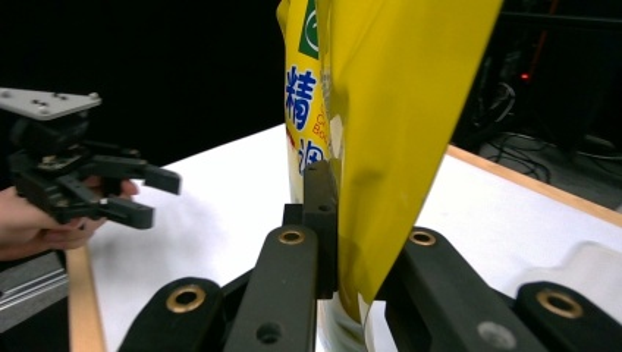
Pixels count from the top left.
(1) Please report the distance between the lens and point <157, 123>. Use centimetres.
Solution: It's about 86.9 centimetres away.
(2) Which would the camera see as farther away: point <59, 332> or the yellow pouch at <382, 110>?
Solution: Looks like point <59, 332>.
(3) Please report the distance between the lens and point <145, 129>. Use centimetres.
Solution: Around 85.3 centimetres.
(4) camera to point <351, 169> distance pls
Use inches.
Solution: Approximately 2.5 inches.
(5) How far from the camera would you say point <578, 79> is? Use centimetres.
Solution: I'd say 141.9 centimetres.
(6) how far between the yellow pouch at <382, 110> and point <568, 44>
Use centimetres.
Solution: Roughly 192.1 centimetres.
